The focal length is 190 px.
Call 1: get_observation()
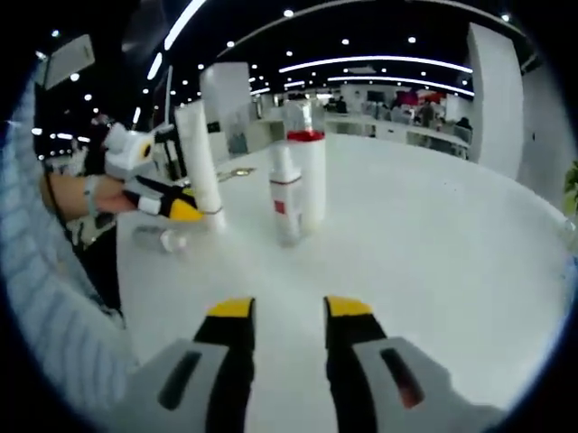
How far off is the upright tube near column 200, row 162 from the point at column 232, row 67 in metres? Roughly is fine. Approx. 4.7 m
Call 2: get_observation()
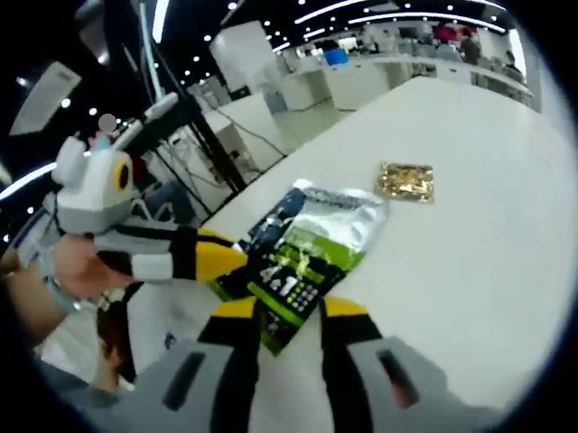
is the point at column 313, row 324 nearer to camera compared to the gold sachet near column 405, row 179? Yes
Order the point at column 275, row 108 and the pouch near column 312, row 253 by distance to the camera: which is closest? The pouch near column 312, row 253
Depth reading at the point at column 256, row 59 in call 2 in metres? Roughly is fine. Approx. 2.8 m
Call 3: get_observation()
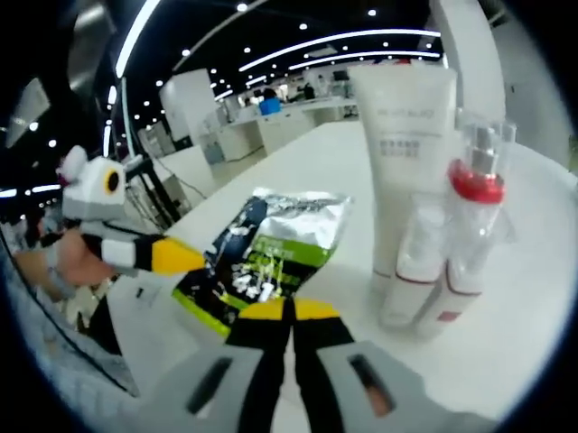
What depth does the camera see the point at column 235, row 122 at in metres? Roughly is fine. Approx. 3.2 m
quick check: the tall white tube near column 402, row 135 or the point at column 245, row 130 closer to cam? The tall white tube near column 402, row 135
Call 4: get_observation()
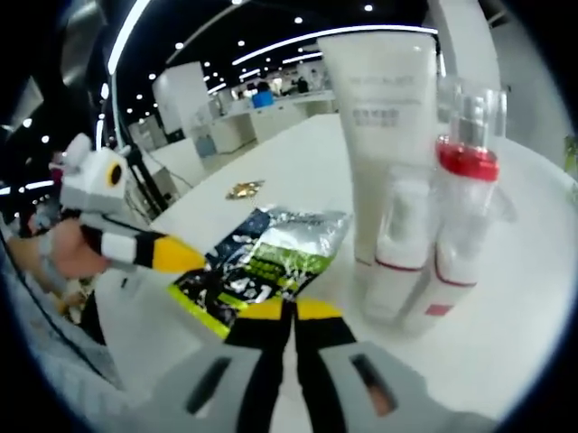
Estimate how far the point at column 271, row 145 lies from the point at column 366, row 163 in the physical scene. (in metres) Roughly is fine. Approx. 0.5 m
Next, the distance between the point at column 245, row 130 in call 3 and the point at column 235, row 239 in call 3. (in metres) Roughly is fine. Approx. 3.7 m
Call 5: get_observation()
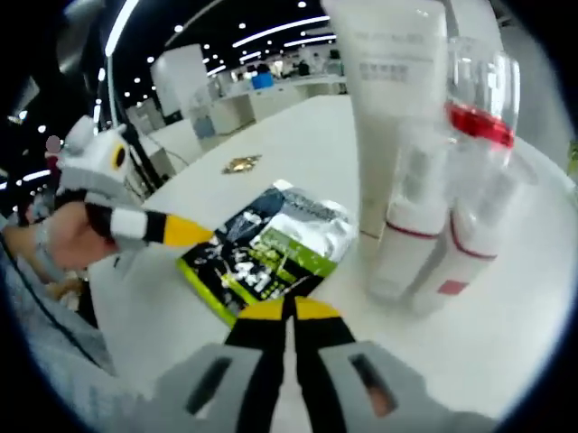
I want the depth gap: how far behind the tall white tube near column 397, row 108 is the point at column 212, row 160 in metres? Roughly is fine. Approx. 0.3 m
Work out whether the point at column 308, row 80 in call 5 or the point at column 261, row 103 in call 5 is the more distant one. The point at column 261, row 103 in call 5
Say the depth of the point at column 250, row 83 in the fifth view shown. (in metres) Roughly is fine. Approx. 2.7 m
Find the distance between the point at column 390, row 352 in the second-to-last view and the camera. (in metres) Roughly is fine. Approx. 0.1 m
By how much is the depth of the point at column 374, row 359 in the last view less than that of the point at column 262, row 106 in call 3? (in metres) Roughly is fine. 2.7 m
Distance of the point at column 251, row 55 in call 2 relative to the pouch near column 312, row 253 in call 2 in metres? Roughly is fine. Approx. 4.2 m
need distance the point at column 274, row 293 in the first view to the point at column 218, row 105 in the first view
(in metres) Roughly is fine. Approx. 4.4 m
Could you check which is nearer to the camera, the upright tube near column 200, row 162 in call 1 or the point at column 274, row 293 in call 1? The point at column 274, row 293 in call 1
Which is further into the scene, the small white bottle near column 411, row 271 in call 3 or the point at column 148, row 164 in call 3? The point at column 148, row 164 in call 3
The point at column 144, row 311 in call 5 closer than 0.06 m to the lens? No
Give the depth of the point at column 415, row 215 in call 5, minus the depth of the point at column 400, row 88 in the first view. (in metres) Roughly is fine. -3.5 m
